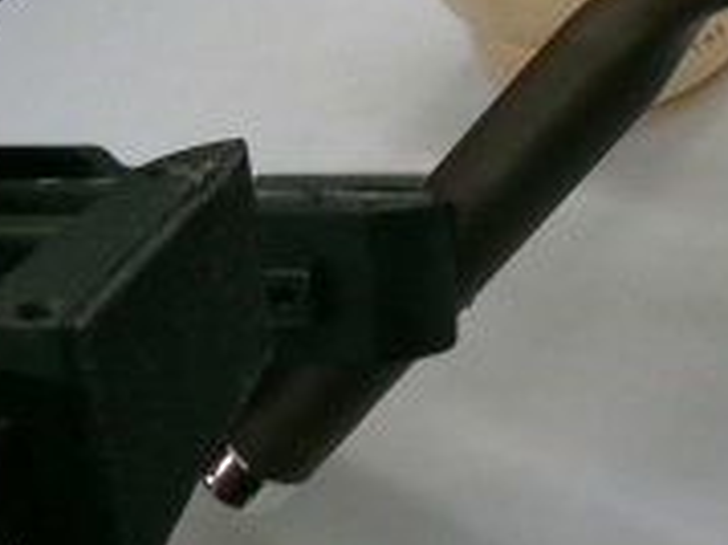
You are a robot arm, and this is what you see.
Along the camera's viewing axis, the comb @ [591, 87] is 5 inches out.
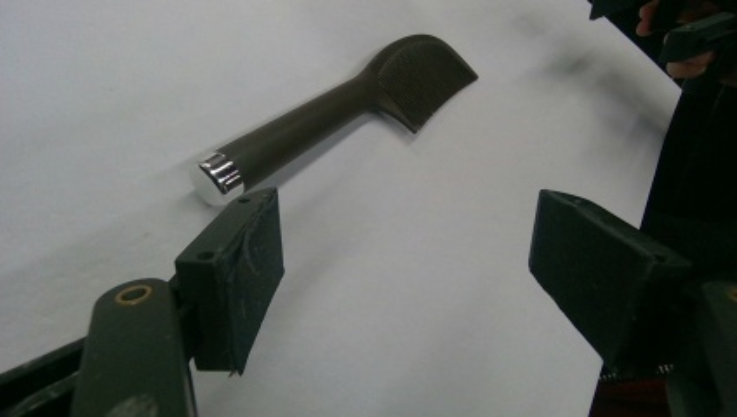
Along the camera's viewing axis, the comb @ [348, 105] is 8 inches out.
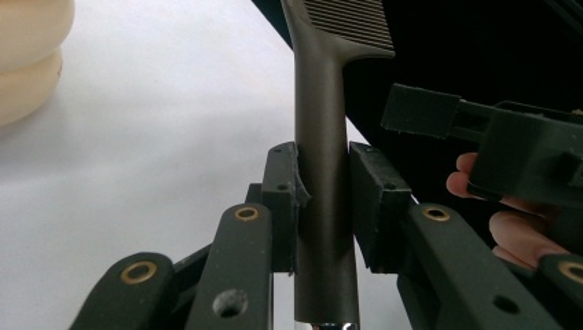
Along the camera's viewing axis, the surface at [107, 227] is 5 inches out.
